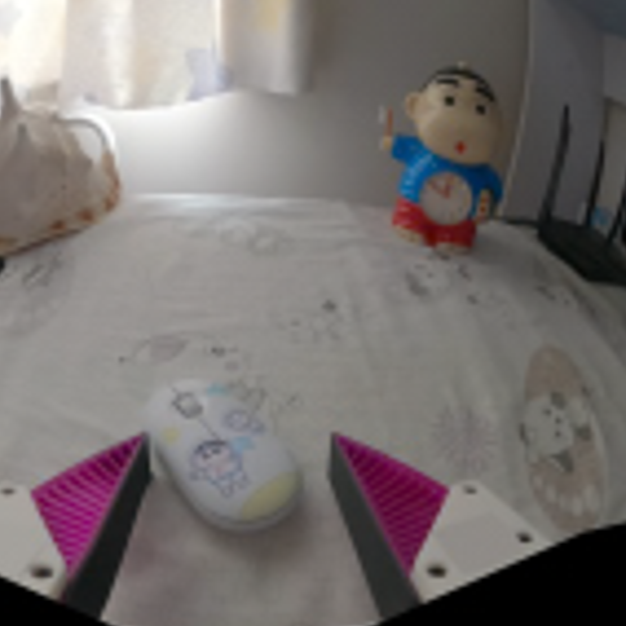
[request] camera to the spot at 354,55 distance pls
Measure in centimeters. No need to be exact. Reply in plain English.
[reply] The spot at 354,55 sits 59cm from the camera.
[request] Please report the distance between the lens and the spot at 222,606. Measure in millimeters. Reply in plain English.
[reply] The distance from the camera to the spot at 222,606 is 137mm.
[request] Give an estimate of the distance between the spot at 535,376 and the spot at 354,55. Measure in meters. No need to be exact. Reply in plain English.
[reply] The spot at 354,55 lies at a distance from the spot at 535,376 of about 0.61m.
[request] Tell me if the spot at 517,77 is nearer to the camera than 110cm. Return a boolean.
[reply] True
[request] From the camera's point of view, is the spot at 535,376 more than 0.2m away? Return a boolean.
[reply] True
